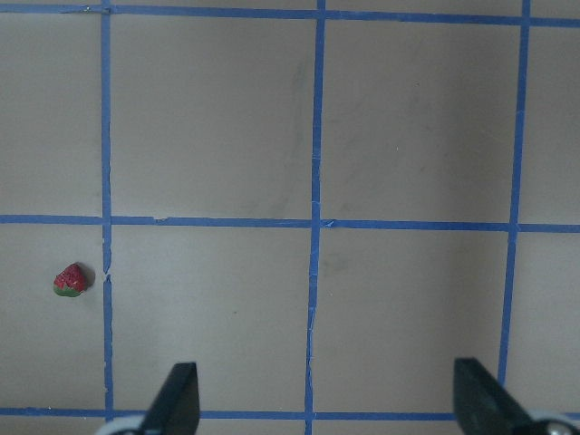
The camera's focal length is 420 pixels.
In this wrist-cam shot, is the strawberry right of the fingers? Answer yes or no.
no

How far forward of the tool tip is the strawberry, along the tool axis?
Only counting the approach direction, the strawberry is forward of the fingertip plane by 305 millimeters.

